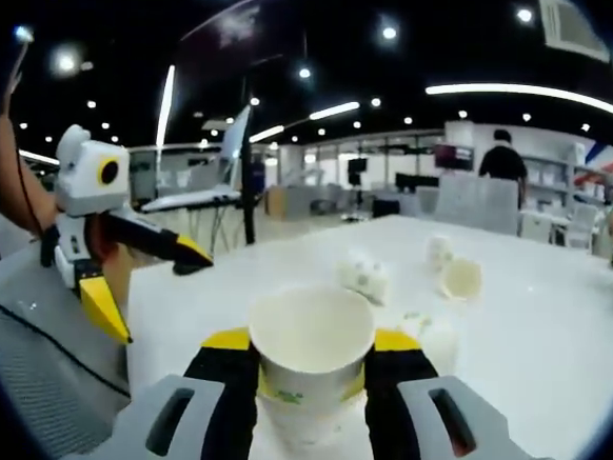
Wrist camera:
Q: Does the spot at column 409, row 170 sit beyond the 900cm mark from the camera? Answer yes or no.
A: no
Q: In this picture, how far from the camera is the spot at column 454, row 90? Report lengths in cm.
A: Its depth is about 240.7cm.
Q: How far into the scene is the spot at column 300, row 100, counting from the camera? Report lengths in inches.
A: Looks like 170.3in.
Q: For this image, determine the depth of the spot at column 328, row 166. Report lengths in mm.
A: 5928mm.
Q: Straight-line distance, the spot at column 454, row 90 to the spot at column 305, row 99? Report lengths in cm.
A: 303.5cm
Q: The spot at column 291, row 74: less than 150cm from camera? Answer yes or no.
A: no
